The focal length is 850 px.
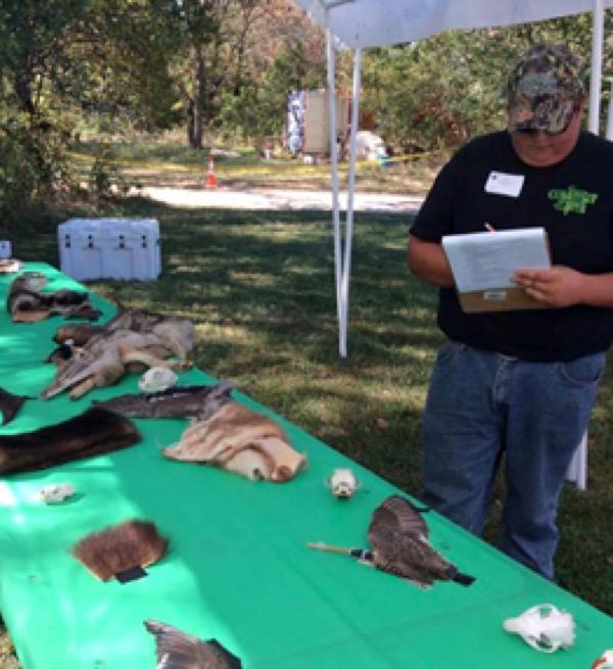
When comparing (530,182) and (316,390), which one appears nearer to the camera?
(530,182)

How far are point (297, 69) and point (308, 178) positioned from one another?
6671 millimetres

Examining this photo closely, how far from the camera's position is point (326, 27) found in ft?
14.5

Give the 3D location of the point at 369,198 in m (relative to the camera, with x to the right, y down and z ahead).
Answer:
(1.05, -2.27, 14.20)

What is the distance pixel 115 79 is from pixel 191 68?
12445 mm

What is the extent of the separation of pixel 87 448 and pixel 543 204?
140cm

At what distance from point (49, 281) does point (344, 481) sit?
9.88 feet

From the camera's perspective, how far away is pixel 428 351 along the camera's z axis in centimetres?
539

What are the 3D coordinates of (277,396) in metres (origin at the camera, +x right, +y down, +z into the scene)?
(-0.15, 0.33, 4.52)

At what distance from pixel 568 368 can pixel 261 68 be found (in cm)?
2469

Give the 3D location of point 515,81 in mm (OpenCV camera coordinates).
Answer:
(485, -588, 1976)

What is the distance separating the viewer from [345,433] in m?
4.13

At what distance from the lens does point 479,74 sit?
15.9 metres

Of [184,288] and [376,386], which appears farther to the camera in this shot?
[184,288]

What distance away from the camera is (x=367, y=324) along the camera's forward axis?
5.98 metres

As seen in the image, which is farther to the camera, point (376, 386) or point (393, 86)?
point (393, 86)

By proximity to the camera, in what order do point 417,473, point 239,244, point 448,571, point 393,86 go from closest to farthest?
1. point 448,571
2. point 417,473
3. point 239,244
4. point 393,86

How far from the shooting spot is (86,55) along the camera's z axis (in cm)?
1116

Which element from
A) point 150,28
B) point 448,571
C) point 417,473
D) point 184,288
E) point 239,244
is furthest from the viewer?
point 150,28

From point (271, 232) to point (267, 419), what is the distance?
7.70 meters

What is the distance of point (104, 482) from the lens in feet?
7.32

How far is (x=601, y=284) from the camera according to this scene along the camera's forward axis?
77.7 inches

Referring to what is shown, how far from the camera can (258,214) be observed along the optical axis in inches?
458
